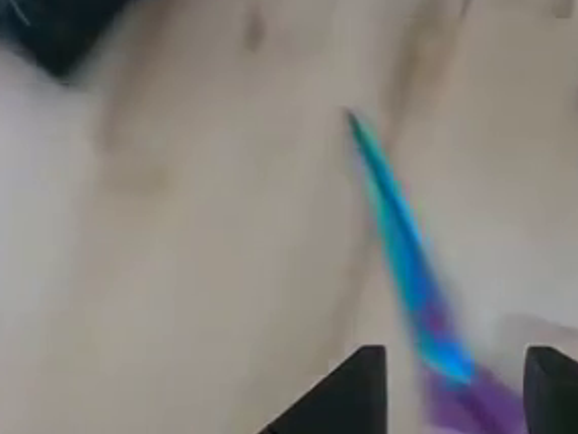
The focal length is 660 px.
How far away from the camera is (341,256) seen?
257 mm

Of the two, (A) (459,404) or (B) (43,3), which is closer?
(A) (459,404)

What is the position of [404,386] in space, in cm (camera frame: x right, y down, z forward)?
(4.4, 6.4, 24.1)

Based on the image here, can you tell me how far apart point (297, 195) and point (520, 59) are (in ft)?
0.36

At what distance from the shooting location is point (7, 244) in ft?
0.90

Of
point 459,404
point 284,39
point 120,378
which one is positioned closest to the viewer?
point 459,404

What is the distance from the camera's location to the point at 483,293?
0.809ft

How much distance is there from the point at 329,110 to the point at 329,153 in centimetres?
1.8

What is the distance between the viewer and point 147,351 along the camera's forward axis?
0.845 ft

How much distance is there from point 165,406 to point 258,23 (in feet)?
0.53

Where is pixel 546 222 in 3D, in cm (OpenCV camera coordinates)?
(10.3, 0.2, 25.0)

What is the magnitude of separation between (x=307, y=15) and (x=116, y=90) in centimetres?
8.5

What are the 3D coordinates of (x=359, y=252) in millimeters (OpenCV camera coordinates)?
(28, 14, 257)

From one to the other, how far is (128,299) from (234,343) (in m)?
0.04

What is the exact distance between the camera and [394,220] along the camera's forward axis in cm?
25.7

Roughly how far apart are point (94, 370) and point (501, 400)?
0.502 feet

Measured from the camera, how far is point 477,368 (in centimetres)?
23.6

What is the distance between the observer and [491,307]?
245mm

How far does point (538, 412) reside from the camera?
0.293 feet

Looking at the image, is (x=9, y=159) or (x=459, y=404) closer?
(x=459, y=404)

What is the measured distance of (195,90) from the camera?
11.15 inches

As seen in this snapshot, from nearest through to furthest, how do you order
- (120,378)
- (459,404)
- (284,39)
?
(459,404) < (120,378) < (284,39)
